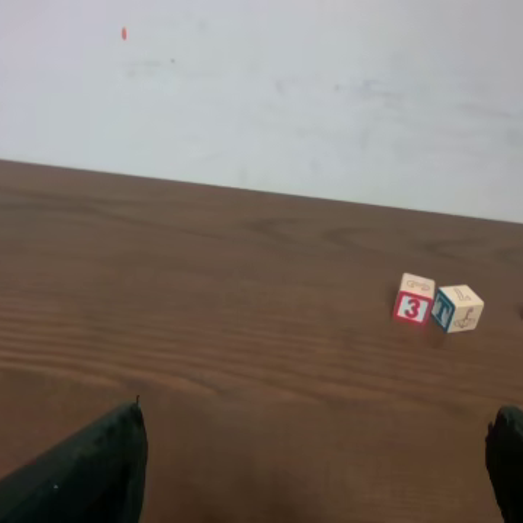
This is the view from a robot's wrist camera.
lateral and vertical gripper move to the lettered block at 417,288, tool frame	right 3.4 in and down 5.0 in
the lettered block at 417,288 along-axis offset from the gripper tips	11.2 in
